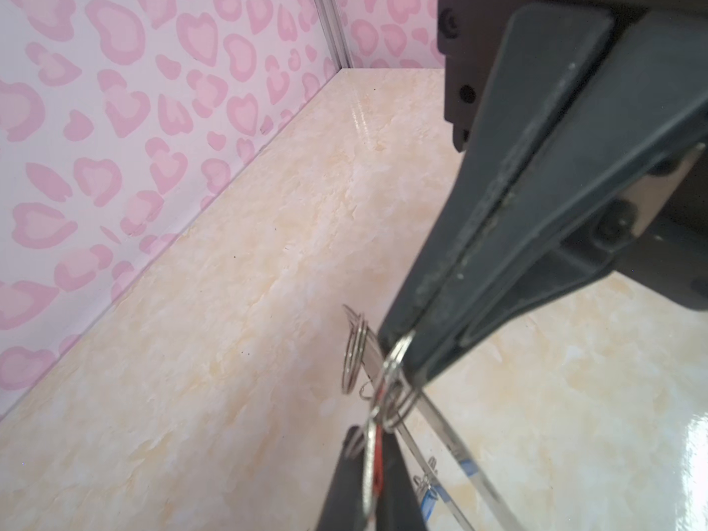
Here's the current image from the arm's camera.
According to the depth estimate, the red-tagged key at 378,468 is 7.7 cm from the camera.
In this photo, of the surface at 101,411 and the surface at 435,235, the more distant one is the surface at 101,411.
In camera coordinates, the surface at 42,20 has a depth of 40.9 cm.
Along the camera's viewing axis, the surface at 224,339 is 41.6 cm out.
